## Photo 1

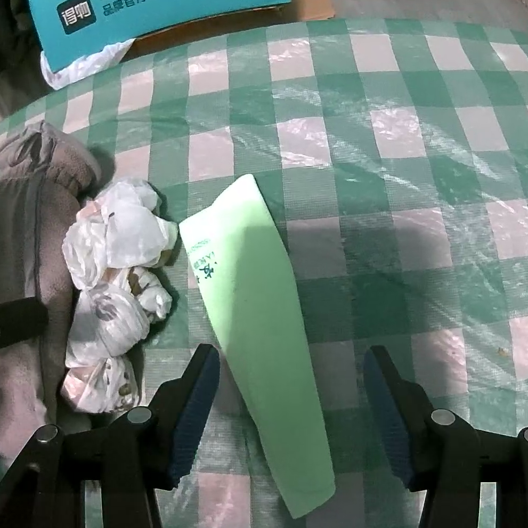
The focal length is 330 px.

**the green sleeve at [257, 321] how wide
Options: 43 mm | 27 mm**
43 mm

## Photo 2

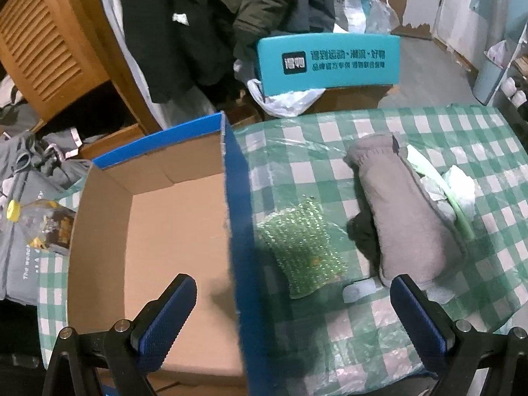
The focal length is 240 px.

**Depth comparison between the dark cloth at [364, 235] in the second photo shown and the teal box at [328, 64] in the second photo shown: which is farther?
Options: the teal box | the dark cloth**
the teal box

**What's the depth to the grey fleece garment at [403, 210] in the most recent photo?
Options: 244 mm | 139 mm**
244 mm

